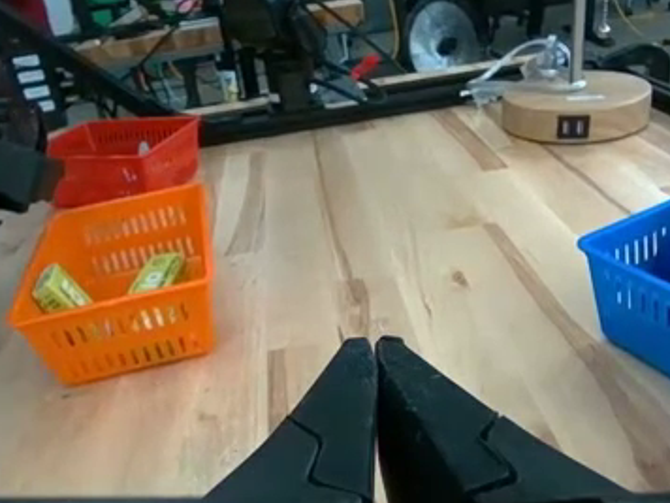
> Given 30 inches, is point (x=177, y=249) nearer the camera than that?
yes
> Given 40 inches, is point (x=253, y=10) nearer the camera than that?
yes
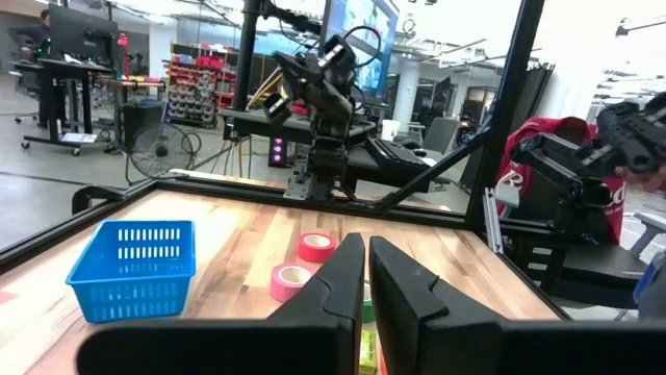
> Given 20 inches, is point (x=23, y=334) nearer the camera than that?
yes
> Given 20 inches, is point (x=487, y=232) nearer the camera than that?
no
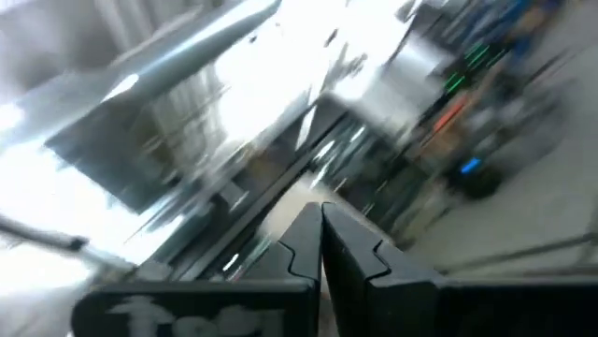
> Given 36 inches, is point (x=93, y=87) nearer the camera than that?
no
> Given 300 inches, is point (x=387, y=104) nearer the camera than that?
yes
